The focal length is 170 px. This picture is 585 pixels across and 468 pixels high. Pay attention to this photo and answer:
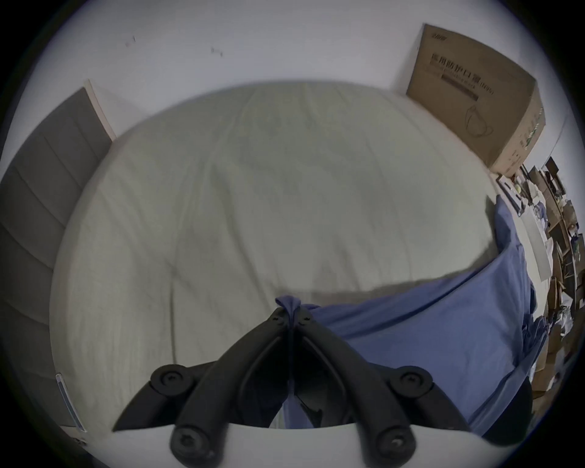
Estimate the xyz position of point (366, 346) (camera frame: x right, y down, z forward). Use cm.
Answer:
(6.6, 10.0, 12.5)

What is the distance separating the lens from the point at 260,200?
0.21 m

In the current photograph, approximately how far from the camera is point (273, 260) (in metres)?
0.17

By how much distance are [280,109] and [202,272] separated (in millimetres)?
386

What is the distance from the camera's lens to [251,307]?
5.92 inches

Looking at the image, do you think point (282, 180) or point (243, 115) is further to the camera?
point (243, 115)

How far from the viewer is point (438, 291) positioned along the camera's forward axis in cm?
15.3

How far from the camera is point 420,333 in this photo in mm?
127

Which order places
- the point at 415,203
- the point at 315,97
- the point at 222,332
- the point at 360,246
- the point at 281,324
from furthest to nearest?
the point at 315,97 > the point at 415,203 > the point at 360,246 > the point at 222,332 > the point at 281,324

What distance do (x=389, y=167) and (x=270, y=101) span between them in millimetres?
356

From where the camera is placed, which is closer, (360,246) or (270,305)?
(270,305)

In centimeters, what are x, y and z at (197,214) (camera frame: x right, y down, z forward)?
(-12.1, -2.6, 19.8)

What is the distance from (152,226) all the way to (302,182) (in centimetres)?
21.9

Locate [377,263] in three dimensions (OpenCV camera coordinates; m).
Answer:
(0.091, 0.031, 0.170)

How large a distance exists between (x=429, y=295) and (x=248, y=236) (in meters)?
0.22

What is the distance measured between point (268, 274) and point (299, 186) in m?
0.12

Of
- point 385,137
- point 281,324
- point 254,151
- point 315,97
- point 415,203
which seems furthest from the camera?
point 315,97

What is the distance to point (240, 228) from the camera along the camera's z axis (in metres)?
0.19

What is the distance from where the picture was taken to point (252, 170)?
0.23 meters

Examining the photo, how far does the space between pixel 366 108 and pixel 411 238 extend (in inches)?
16.16

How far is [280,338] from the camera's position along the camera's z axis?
7.5 centimetres

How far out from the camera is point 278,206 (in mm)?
203

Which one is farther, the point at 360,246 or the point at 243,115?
the point at 243,115
